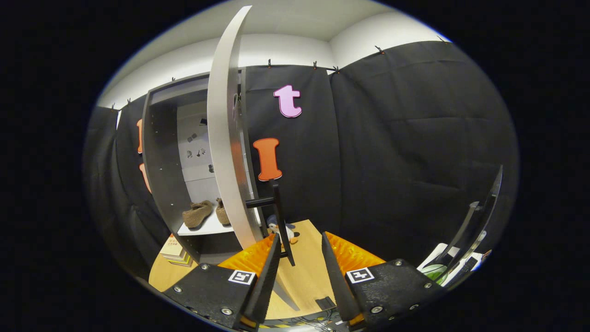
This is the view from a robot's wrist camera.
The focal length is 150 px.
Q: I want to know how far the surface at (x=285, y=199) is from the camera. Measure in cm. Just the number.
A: 104.4
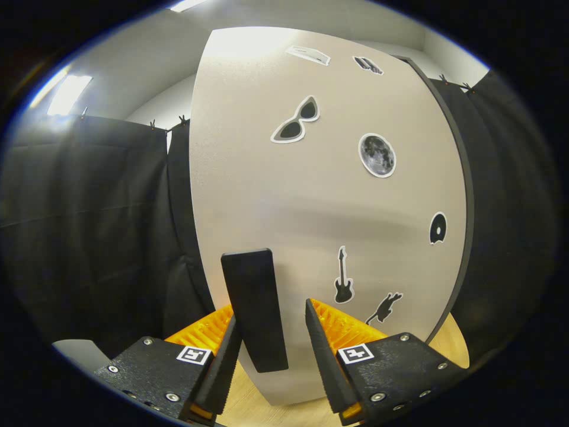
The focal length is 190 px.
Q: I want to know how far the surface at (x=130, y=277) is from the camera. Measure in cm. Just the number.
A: 84.0
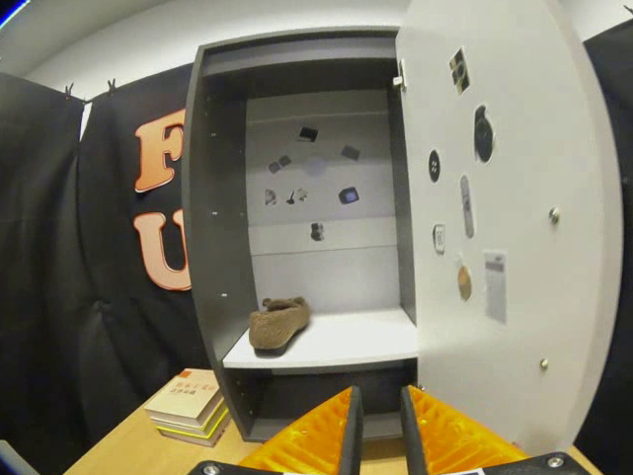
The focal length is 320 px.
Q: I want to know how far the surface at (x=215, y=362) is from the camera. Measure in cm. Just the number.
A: 46.6
